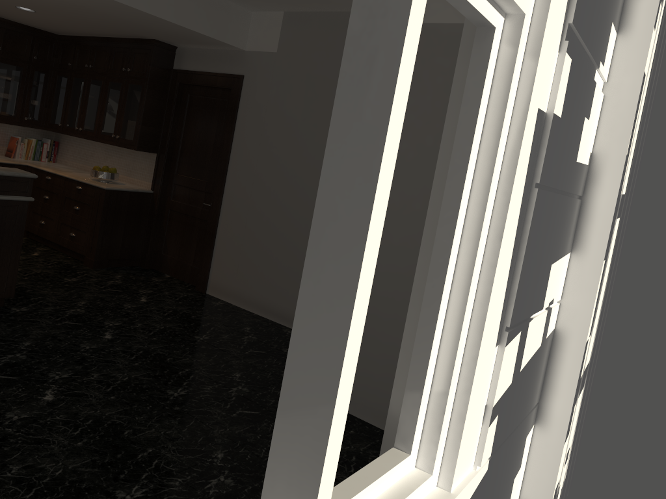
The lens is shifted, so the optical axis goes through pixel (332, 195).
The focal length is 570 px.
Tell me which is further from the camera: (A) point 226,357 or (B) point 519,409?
(A) point 226,357

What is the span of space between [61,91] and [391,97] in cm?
723

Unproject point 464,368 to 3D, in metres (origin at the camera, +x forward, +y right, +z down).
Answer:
(1.94, 0.44, 0.59)

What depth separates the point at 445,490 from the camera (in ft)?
6.41

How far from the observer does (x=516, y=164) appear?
1.88m

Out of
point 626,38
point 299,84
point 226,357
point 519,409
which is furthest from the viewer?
point 299,84

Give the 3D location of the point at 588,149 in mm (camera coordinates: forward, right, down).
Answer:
(2781, 1240, -221)

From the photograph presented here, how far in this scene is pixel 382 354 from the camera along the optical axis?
12.1 ft

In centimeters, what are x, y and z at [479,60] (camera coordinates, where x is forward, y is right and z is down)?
(183, 47, -43)

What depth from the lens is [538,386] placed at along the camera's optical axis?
9.27 ft

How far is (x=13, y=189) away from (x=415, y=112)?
312 centimetres

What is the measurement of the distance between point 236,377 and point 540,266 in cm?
250

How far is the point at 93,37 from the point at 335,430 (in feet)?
22.6

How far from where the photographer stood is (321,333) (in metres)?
1.30

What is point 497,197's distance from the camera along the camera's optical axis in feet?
6.26

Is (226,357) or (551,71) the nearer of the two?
(551,71)

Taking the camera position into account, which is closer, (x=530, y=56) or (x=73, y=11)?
(x=530, y=56)

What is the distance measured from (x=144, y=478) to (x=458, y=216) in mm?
1981

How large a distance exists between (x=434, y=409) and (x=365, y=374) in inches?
74.2

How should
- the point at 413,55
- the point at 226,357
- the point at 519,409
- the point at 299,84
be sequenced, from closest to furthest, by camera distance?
1. the point at 413,55
2. the point at 519,409
3. the point at 226,357
4. the point at 299,84

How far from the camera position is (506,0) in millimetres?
1734

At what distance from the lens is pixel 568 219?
2659 mm

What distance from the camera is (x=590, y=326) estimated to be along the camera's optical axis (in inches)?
114
